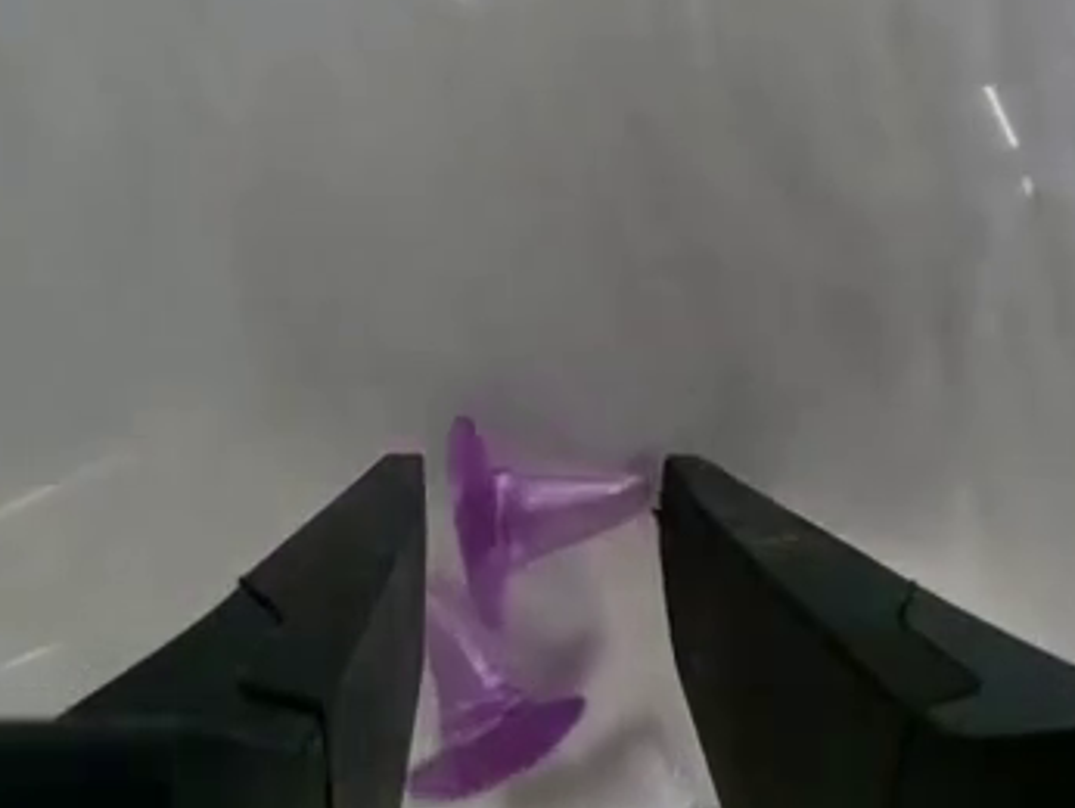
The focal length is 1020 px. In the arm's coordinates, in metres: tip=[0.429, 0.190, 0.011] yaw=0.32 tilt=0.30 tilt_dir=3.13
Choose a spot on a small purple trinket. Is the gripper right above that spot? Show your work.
Small purple trinket: at (523, 511)
Going straight down, the gripper lands at: (572, 501)
Error right in the image ≈ -0.005 m
Error up in the image ≈ -0.002 m
Image right, in the arm's axes = (cos(yaw), sin(yaw)) = (cos(0.32), sin(0.32)) = (0.949, 0.315)
Image up, in the arm's axes = (-sin(yaw), cos(yaw)) = (-0.315, 0.949)
Move = error right * image right + error up * image up = -0.005 * (0.949, 0.315) + (-0.002) * (-0.315, 0.949) = (-0.004, -0.003) m
New position = tip + move = (0.429, 0.190) + (-0.004, -0.003) = (0.425, 0.187) m
Length of the move = sqrt((-0.004)^2 + (-0.003)^2) = 0.005 m
Lined up (within 0.02 m)? 0.005 < 0.02, so yes
